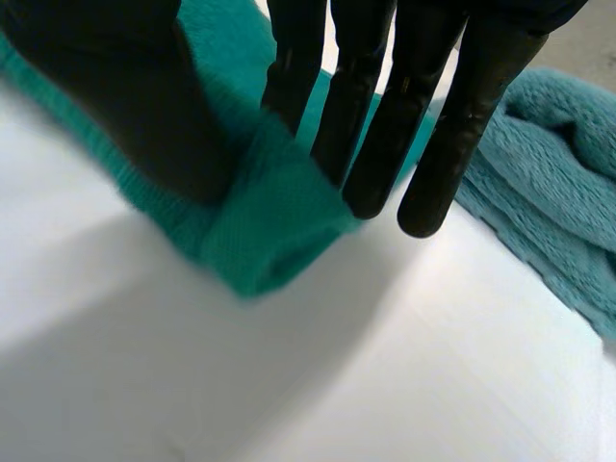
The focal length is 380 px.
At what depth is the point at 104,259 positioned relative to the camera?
0.117 meters

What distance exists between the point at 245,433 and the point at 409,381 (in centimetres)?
6.6

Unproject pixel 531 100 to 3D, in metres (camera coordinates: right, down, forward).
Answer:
(0.116, -0.065, 0.192)

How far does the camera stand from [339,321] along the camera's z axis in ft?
0.464

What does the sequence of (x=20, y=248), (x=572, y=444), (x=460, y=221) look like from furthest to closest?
(x=460, y=221) > (x=572, y=444) > (x=20, y=248)

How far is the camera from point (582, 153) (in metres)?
0.192

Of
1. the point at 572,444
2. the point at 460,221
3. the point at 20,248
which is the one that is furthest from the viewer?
the point at 460,221

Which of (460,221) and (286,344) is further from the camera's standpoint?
(460,221)

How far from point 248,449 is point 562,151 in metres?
0.202

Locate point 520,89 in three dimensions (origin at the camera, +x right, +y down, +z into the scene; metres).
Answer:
(0.111, -0.071, 0.194)

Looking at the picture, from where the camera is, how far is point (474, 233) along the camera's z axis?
0.227 m

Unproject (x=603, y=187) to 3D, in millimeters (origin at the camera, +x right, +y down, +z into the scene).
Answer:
(153, -21, 192)

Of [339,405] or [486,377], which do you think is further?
[486,377]

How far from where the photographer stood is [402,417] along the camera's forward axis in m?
0.131

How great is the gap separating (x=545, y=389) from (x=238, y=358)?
14.6 cm

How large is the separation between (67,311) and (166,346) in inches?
1.12

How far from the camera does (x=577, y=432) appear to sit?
0.164 m

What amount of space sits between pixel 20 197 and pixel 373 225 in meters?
0.138

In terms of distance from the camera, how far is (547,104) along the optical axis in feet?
0.622

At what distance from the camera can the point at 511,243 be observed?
237mm

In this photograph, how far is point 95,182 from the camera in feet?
0.419

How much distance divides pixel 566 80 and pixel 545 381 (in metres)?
0.146

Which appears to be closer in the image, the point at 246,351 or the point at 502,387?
the point at 246,351
